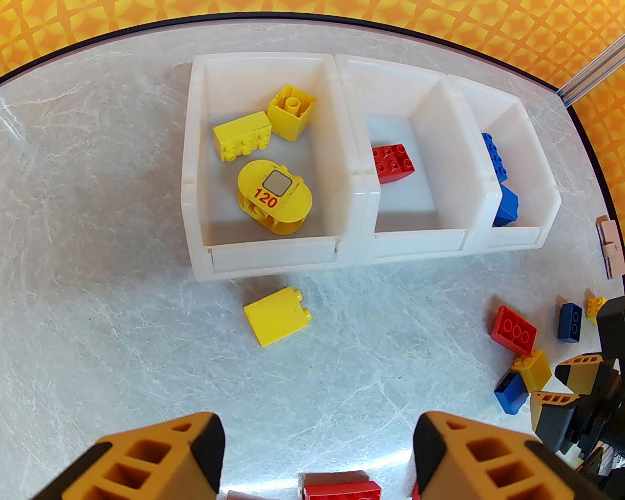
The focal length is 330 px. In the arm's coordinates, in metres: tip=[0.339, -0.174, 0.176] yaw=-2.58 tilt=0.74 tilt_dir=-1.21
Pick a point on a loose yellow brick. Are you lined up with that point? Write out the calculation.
Loose yellow brick: pixel (278, 315)
Going straight down, the gripper lands at: (255, 370)
Offset right in the image ≈ 0.014 m
Offset up in the image ≈ 0.042 m
Image right, in the arm's axes = (cos(yaw), sin(yaw)) = (cos(-2.58), sin(-2.58)) = (-0.846, -0.533)
Image up, in the arm's axes = (-sin(yaw), cos(yaw)) = (0.533, -0.846)
Move = offset right · image right + offset up · image up = 0.014 · (-0.846, -0.533) + 0.042 · (0.533, -0.846) = (0.011, -0.043) m
Goal = tip + move = (0.339, -0.174) + (0.011, -0.043) = (0.350, -0.217) m
Length of the move = √(0.011² + (-0.043)²) = 0.044 m
Lined up (within 0.02 m)? 0.044 ≥ 0.02, so no
